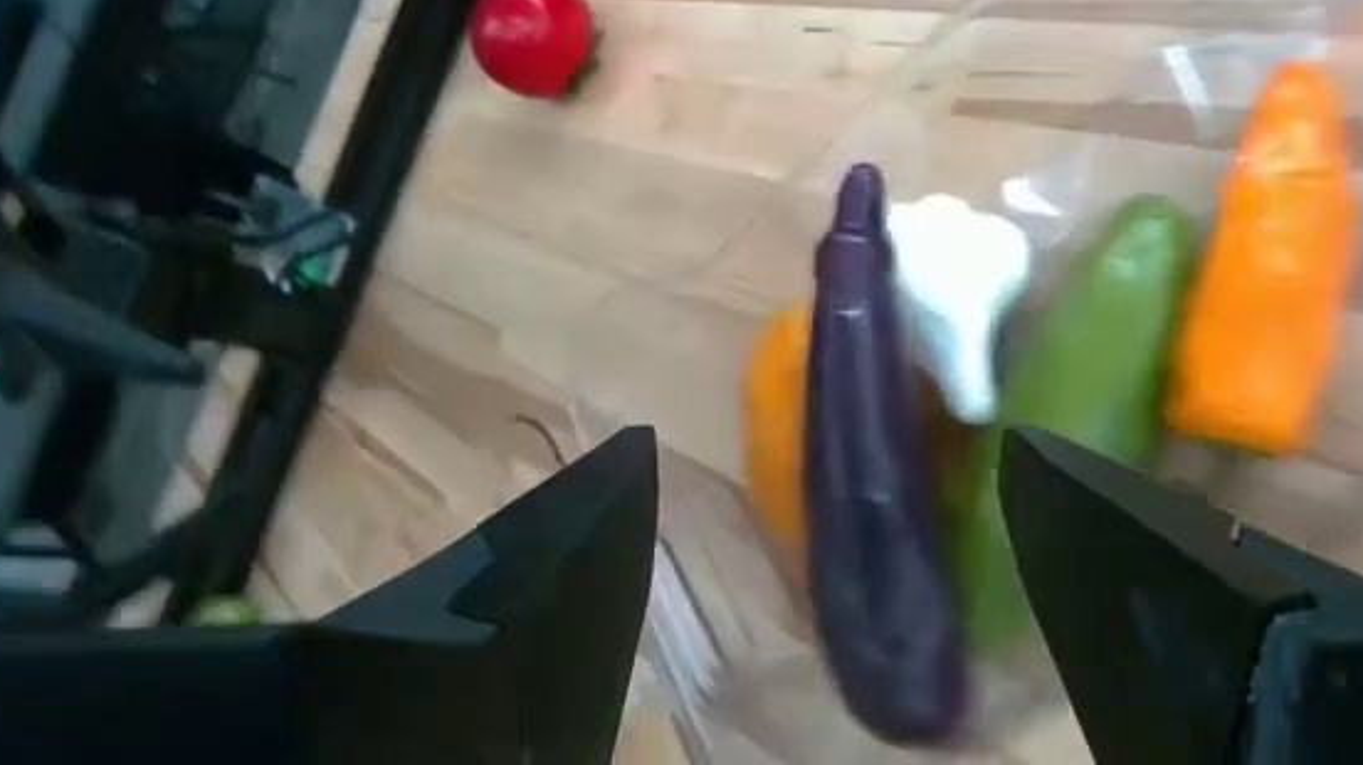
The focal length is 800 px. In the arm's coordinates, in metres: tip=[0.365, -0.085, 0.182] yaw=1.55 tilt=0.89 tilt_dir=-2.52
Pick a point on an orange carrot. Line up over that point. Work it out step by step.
Orange carrot: at (1272, 248)
Going straight down, the gripper lands at: (1153, 533)
Offset right in the picture ~ 0.048 m
Offset up in the picture ~ 0.073 m
Picture right, in the arm's axes = (cos(yaw), sin(yaw)) = (cos(1.55), sin(1.55)) = (0.021, 1.000)
Picture up, in the arm's axes = (-sin(yaw), cos(yaw)) = (-1.000, 0.021)
Move = offset right * picture right + offset up * picture up = 0.048 * (0.021, 1.000) + 0.073 * (-1.000, 0.021) = (-0.072, 0.050) m
Goal = tip + move = (0.365, -0.085) + (-0.072, 0.050) = (0.293, -0.035) m
Length of the move = sqrt((-0.072)**2 + 0.050**2) = 0.088 m
Lined up already (within 0.02 m)? 0.088 >= 0.02, so no
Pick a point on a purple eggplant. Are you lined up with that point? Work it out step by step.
Purple eggplant: at (875, 470)
Going straight down, the gripper lands at: (1153, 533)
Offset right in the picture ~ -0.054 m
Offset up in the picture ~ 0.015 m
Picture right, in the arm's axes = (cos(yaw), sin(yaw)) = (cos(1.55), sin(1.55)) = (0.021, 1.000)
Picture up, in the arm's axes = (-sin(yaw), cos(yaw)) = (-1.000, 0.021)
Move = offset right * picture right + offset up * picture up = -0.054 * (0.021, 1.000) + 0.015 * (-1.000, 0.021) = (-0.016, -0.054) m
Goal = tip + move = (0.365, -0.085) + (-0.016, -0.054) = (0.349, -0.139) m
Length of the move = sqrt((-0.016)**2 + (-0.054)**2) = 0.056 m
Lined up (within 0.02 m)? 0.056 >= 0.02, so no
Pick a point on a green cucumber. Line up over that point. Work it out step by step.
Green cucumber: at (1087, 359)
Going straight down, the gripper lands at: (1153, 533)
Offset right in the picture ~ -0.003 m
Offset up in the picture ~ 0.048 m
Picture right, in the arm's axes = (cos(yaw), sin(yaw)) = (cos(1.55), sin(1.55)) = (0.021, 1.000)
Picture up, in the arm's axes = (-sin(yaw), cos(yaw)) = (-1.000, 0.021)
Move = offset right * picture right + offset up * picture up = -0.003 * (0.021, 1.000) + 0.048 * (-1.000, 0.021) = (-0.048, -0.002) m
Goal = tip + move = (0.365, -0.085) + (-0.048, -0.002) = (0.317, -0.087) m
Length of the move = sqrt((-0.048)**2 + (-0.002)**2) = 0.048 m
Lined up already (within 0.02 m)? 0.048 >= 0.02, so no
